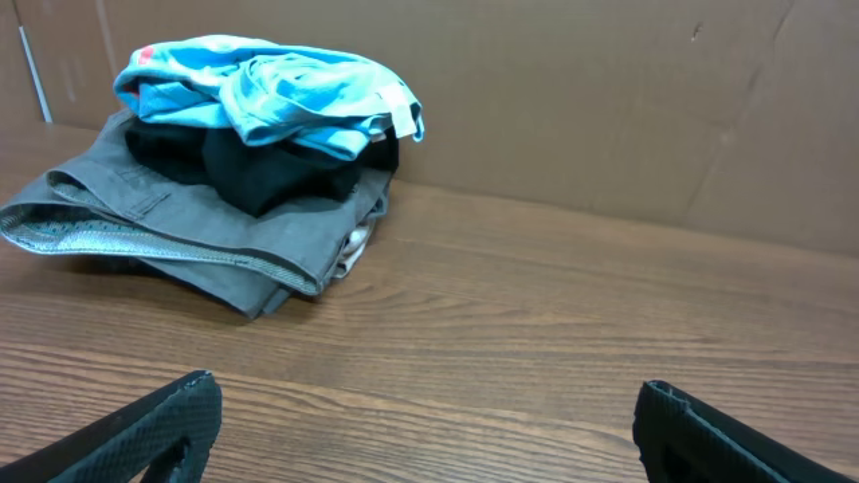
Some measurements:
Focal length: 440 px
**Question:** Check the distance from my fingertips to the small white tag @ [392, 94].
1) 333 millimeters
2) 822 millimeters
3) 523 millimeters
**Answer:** 1)

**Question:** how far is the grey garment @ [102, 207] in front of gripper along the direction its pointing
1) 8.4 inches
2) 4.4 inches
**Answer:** 1)

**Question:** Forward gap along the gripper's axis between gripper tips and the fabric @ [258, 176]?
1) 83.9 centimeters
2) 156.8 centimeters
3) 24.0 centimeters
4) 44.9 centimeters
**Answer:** 3)

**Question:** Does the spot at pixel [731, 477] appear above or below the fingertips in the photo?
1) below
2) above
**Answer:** 1)

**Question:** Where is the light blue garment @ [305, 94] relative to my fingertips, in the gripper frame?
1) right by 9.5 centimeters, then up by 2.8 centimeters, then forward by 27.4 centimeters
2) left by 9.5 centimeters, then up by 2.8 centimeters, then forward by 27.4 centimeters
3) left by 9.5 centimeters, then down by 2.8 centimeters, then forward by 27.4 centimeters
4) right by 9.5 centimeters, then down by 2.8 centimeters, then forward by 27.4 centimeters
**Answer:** 2)

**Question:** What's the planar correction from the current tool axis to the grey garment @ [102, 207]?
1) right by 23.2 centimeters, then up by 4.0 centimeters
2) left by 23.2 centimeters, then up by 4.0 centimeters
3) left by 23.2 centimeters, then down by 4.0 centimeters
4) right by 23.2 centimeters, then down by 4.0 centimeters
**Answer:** 3)

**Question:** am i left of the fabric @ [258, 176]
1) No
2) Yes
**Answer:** 1)

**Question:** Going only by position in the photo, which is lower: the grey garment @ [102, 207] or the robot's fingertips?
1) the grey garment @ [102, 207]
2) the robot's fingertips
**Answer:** 2)

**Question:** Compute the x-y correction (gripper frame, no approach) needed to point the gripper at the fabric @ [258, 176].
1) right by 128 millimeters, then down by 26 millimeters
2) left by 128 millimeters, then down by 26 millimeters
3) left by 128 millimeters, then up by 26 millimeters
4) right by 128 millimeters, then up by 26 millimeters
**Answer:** 2)

